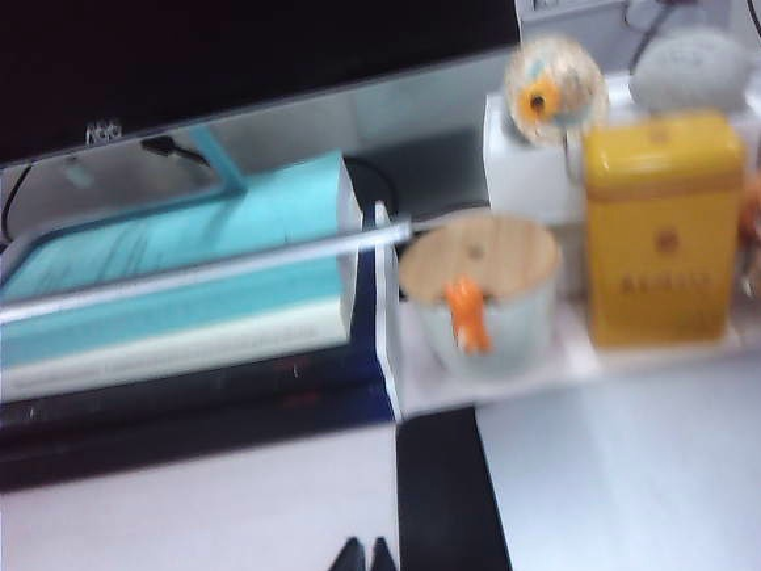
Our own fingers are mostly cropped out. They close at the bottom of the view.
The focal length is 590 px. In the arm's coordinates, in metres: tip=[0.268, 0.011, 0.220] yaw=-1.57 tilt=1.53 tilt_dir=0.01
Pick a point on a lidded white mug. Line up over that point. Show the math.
Lidded white mug: at (479, 310)
Spot straight below the gripper: below the picture
Offset right in the picture ≈ 0.014 m
Offset up in the picture ≈ 0.221 m
Picture right, in the arm's axes = (cos(yaw), sin(yaw)) = (cos(-1.57), sin(-1.57)) = (0.001, -1.000)
Picture up, in the arm's axes = (-sin(yaw), cos(yaw)) = (1.000, 0.001)
Move = offset right * picture right + offset up * picture up = 0.014 * (0.001, -1.000) + 0.221 * (1.000, 0.001) = (0.221, -0.014) m
Goal = tip + move = (0.268, 0.011) + (0.221, -0.014) = (0.489, -0.003) m
Length of the move = sqrt(0.221^2 + (-0.014)^2) = 0.221 m
Lined up already (within 0.02 m)? 0.221 >= 0.02, so no
